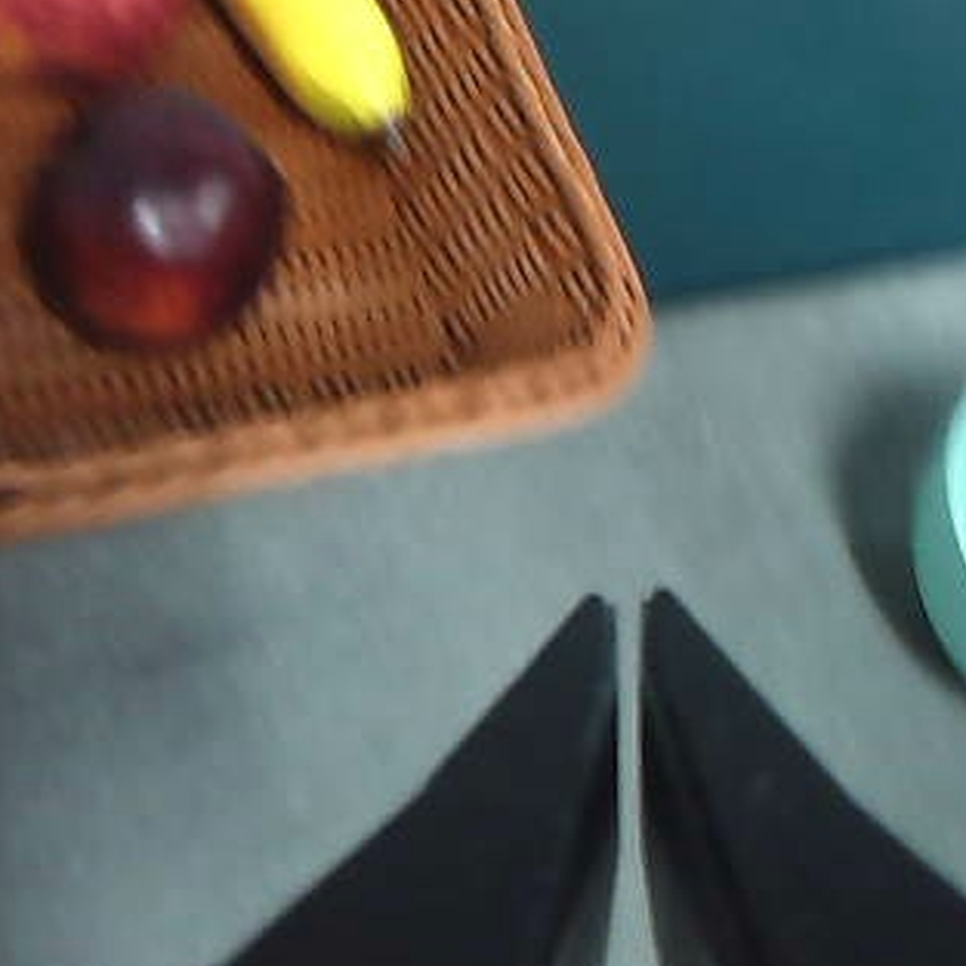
Input: Would the dark maroon plum be right of centre in a horizontally flipped copy of this image? Format: JSON
Output: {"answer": "yes"}
Input: Would a gripper entering from the right border of the photo reach the dark maroon plum sooner than one entering from the left border? Format: JSON
Output: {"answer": "no"}
